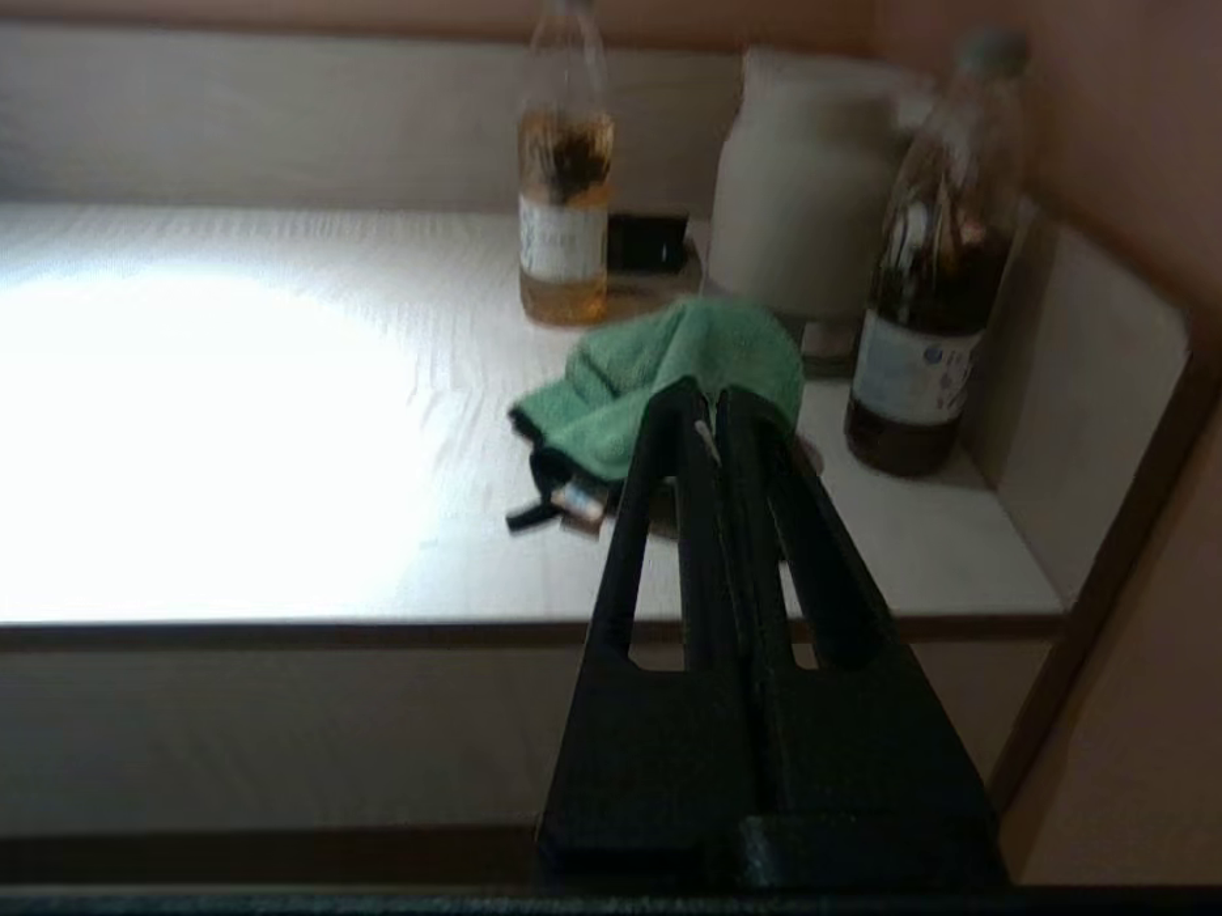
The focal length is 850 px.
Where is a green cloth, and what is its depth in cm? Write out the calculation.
Position in the image: (716, 342)
Edges: (525, 433), (794, 344)
Size in pixels = √((794 − 525)² + (433 − 344)²) = 283 px
True size ≈ 16.1 cm
Distance = focal length × true size ÷ size in pixels = 850 × 16.1 ÷ 283 = 48.4 cm
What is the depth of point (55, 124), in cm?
72.2
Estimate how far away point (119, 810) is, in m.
0.438
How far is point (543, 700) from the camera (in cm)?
41.6
